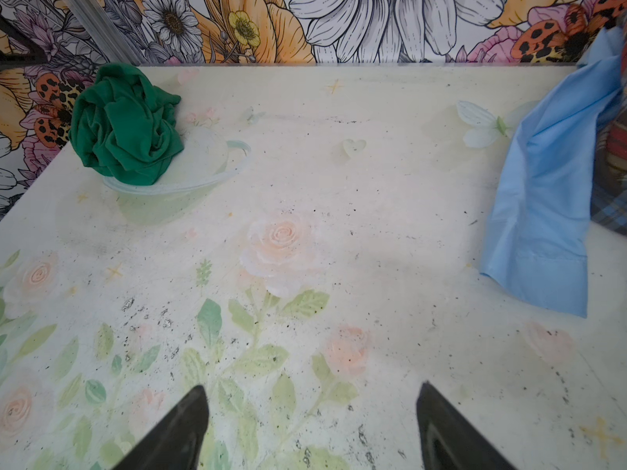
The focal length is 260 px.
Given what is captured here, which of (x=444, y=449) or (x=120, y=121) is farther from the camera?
(x=120, y=121)

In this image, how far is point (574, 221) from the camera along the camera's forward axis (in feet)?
0.84

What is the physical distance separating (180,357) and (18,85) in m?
0.61

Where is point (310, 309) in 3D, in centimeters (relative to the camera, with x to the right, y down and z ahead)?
(-0.3, 7.7, 28.6)

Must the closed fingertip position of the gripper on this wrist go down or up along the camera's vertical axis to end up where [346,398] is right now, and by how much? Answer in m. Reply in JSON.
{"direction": "down", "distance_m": 0.089}

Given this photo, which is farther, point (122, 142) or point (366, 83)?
point (366, 83)

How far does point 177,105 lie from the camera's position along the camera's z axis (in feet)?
1.72

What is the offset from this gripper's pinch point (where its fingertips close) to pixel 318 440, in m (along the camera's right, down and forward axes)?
(0.006, 0.119, 0.138)

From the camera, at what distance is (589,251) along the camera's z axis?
0.846ft

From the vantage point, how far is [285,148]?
40.8 cm

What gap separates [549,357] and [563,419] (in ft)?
0.14

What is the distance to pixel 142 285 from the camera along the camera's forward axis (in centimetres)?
34.6

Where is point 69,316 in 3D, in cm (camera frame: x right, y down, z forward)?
(-32.7, 10.3, 34.7)

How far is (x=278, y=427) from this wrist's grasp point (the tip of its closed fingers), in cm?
19.1

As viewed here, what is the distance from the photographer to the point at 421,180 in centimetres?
33.3

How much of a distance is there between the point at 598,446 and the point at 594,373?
5.0 centimetres

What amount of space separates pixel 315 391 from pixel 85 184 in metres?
0.52

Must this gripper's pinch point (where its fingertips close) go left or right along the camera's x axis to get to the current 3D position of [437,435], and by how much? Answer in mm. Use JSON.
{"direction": "right", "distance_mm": 38}

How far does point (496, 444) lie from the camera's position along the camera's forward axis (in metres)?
0.20

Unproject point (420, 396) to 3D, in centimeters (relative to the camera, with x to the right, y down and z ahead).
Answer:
(3.9, 5.5, 9.3)

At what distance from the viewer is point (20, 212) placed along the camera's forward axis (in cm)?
47.2

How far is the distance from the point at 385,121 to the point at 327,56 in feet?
0.70

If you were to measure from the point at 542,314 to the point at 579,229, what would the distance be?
0.09 m

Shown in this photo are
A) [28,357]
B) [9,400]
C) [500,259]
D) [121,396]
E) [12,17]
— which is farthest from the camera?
[12,17]

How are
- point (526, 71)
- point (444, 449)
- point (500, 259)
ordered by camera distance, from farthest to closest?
point (526, 71) > point (500, 259) > point (444, 449)

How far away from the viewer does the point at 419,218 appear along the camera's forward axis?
1.017 feet

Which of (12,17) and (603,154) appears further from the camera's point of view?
(12,17)
